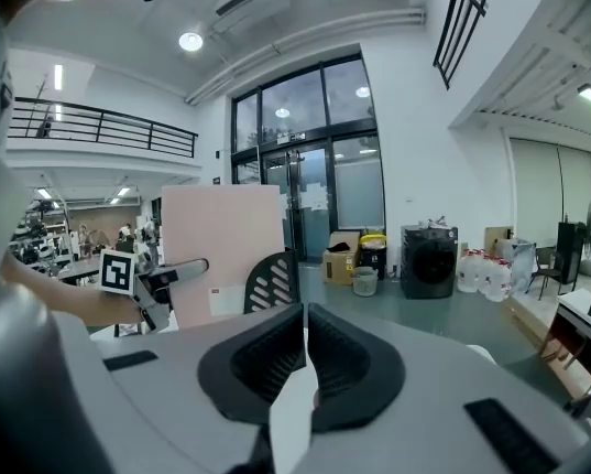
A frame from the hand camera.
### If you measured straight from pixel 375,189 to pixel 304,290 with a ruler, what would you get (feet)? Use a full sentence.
Measured point to point, pixel 375,189 and pixel 304,290 are 7.0 ft apart.

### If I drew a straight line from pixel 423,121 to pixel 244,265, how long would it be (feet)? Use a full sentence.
The vector from pixel 423,121 to pixel 244,265 has a length of 10.7 ft.

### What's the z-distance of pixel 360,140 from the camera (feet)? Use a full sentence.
Pixel 360,140 is at a depth of 8.7 ft.

